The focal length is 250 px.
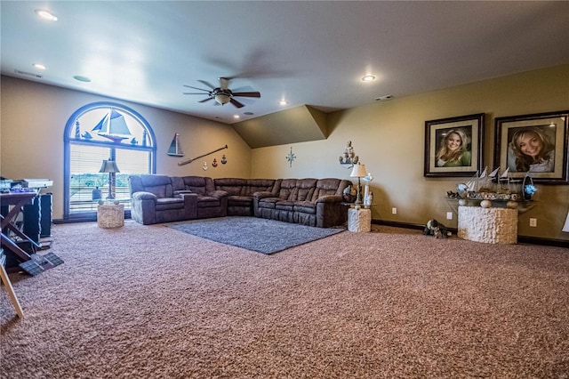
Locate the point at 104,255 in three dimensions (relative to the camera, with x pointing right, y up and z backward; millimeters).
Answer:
(-2038, -750, -2875)

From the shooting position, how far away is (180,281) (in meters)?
2.19

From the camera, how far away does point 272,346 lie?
52.7 inches

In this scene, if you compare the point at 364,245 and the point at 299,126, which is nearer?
the point at 364,245

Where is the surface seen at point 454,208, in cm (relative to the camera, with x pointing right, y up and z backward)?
(301, -34, -448)

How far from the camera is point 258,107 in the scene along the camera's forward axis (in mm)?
5883

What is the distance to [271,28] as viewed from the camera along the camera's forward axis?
281 centimetres

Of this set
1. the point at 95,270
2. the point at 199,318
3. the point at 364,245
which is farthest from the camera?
the point at 364,245

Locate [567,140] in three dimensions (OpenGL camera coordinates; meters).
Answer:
(3.93, 0.68, -3.52)

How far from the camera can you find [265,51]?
332 centimetres

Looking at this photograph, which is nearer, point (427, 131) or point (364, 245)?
point (364, 245)

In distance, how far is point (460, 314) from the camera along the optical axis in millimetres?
1688

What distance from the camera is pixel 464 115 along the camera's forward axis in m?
4.35

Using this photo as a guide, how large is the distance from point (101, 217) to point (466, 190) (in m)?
6.28

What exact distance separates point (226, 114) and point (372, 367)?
248 inches

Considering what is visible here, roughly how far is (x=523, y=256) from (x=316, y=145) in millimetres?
4472

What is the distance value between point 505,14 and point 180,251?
170 inches

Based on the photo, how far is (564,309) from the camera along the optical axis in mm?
1770

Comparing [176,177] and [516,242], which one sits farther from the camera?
[176,177]

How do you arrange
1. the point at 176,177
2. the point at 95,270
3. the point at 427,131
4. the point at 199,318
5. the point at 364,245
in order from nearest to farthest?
the point at 199,318, the point at 95,270, the point at 364,245, the point at 427,131, the point at 176,177

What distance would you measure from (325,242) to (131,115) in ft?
17.2

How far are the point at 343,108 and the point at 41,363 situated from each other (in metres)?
5.95

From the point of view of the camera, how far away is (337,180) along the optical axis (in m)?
5.69
